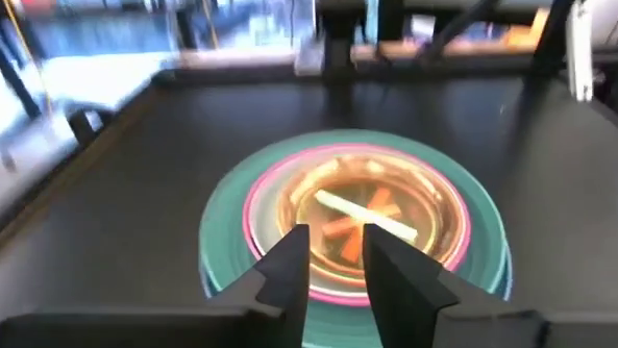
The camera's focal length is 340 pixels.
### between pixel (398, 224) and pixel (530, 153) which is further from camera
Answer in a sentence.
Pixel (530, 153) lies farther out.

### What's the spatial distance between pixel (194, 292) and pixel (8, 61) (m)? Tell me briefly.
approx 3.055 m

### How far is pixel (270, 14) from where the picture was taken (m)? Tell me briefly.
Depth: 2.759 m.

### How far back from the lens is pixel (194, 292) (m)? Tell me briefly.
0.283 m from the camera.

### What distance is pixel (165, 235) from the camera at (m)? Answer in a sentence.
It's 0.336 m away.

